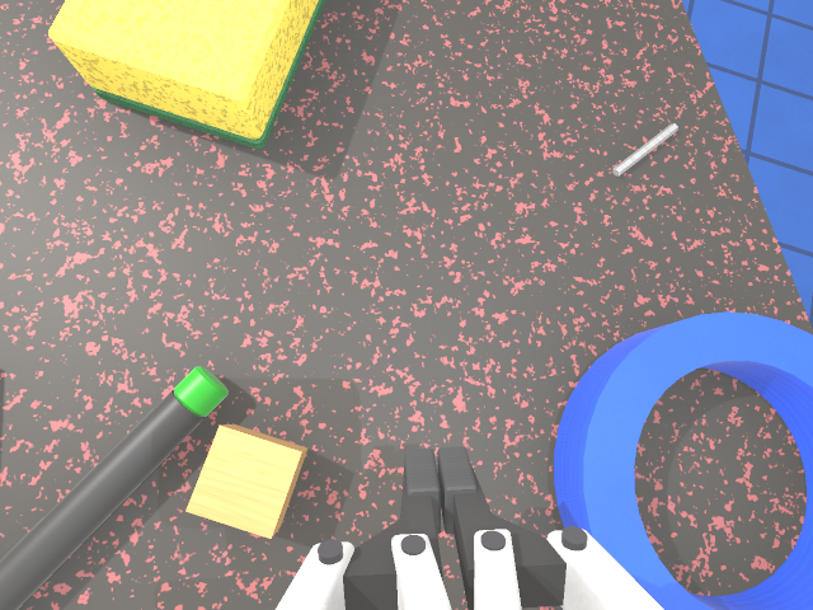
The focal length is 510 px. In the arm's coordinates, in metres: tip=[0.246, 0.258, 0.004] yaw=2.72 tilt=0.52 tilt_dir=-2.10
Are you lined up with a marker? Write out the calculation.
Marker: at (107, 487)
Going straight down, the gripper lands at: (416, 454)
Error right in the image ≈ -0.093 m
Error up in the image ≈ -0.003 m
Image right, in the arm's axes = (cos(yaw), sin(yaw)) = (cos(2.72), sin(2.72)) = (-0.912, 0.409)
Image up, in the arm's axes = (-sin(yaw), cos(yaw)) = (-0.409, -0.912)
Move = error right × image right + error up × image up = -0.093 × (-0.912, 0.409) + (-0.003) × (-0.409, -0.912) = (0.086, -0.035) m
New position = tip + move = (0.246, 0.258) + (0.086, -0.035) = (0.332, 0.223) m
Length of the move = √(0.086² + (-0.035)²) = 0.093 m
Lined up (within 0.02 m)? 0.093 ≥ 0.02, so no
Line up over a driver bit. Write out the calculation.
Driver bit: at (645, 149)
Going straight down, the gripper lands at: (416, 454)
Error right in the image ≈ 0.095 m
Error up in the image ≈ 0.111 m
Image right, in the arm's axes = (cos(yaw), sin(yaw)) = (cos(2.72), sin(2.72)) = (-0.912, 0.409)
Image up, in the arm's axes = (-sin(yaw), cos(yaw)) = (-0.409, -0.912)
Move = error right × image right + error up × image up = 0.095 × (-0.912, 0.409) + 0.111 × (-0.409, -0.912) = (-0.132, -0.062) m
New position = tip + move = (0.246, 0.258) + (-0.132, -0.062) = (0.114, 0.196) m
Length of the move = √((-0.132)² + (-0.062)²) = 0.146 m
Lined up to begin with (within 0.02 m)? 0.146 ≥ 0.02, so no
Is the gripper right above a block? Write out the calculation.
Block: at (247, 479)
Going straight down, the gripper lands at: (416, 454)
Error right in the image ≈ -0.052 m
Error up in the image ≈ -0.002 m
Image right, in the arm's axes = (cos(yaw), sin(yaw)) = (cos(2.72), sin(2.72)) = (-0.912, 0.409)
Image up, in the arm's axes = (-sin(yaw), cos(yaw)) = (-0.409, -0.912)
Move = error right × image right + error up × image up = -0.052 × (-0.912, 0.409) + (-0.002) × (-0.409, -0.912) = (0.048, -0.019) m
New position = tip + move = (0.246, 0.258) + (0.048, -0.019) = (0.294, 0.239) m
Length of the move = √(0.048² + (-0.019)²) = 0.052 m
Lined up (within 0.02 m)? 0.052 ≥ 0.02, so no
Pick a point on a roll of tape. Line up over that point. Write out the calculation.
Roll of tape: at (619, 418)
Going straight down, the gripper lands at: (416, 454)
Error right in the image ≈ 0.059 m
Error up in the image ≈ 0.009 m
Image right, in the arm's axes = (cos(yaw), sin(yaw)) = (cos(2.72), sin(2.72)) = (-0.912, 0.409)
Image up, in the arm's axes = (-sin(yaw), cos(yaw)) = (-0.409, -0.912)
Move = error right × image right + error up × image up = 0.059 × (-0.912, 0.409) + 0.009 × (-0.409, -0.912) = (-0.057, 0.016) m
New position = tip + move = (0.246, 0.258) + (-0.057, 0.016) = (0.189, 0.274) m
Length of the move = √((-0.057)² + 0.016²) = 0.059 m
Lined up to begin with (within 0.02 m)? 0.059 ≥ 0.02, so no
